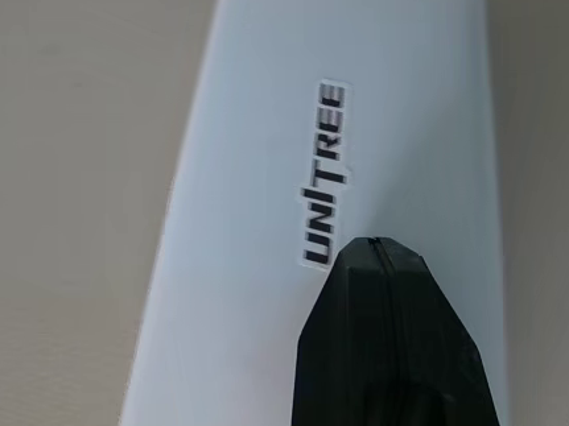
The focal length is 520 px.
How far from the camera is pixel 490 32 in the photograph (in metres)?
0.18

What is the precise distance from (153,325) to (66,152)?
9.9 cm

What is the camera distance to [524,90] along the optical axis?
16.7cm

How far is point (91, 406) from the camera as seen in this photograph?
0.15m

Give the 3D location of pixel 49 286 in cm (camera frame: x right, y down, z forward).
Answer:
(-7.4, 2.4, 17.3)

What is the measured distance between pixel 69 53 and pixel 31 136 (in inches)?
1.66

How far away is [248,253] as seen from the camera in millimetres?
128

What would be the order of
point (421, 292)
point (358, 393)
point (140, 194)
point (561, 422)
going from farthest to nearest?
point (140, 194)
point (561, 422)
point (421, 292)
point (358, 393)

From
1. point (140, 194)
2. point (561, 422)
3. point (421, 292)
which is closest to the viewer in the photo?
point (421, 292)

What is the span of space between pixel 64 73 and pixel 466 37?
15.8cm

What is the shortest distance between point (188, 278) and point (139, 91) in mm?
102

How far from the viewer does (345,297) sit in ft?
0.28

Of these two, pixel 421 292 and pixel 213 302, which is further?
pixel 213 302

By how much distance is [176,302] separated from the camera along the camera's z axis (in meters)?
0.13

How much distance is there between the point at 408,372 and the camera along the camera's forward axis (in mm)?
71

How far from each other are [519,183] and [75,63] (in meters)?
0.18

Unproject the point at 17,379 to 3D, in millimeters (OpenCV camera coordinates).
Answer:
(-79, 50, 160)

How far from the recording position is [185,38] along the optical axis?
21.4 cm

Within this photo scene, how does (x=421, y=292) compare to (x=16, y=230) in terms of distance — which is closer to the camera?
(x=421, y=292)

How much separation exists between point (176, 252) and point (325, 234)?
38mm

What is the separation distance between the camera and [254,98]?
0.484ft

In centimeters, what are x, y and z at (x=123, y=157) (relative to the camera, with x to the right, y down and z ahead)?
(-5.6, -1.9, 19.0)

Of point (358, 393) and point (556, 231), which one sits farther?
point (556, 231)
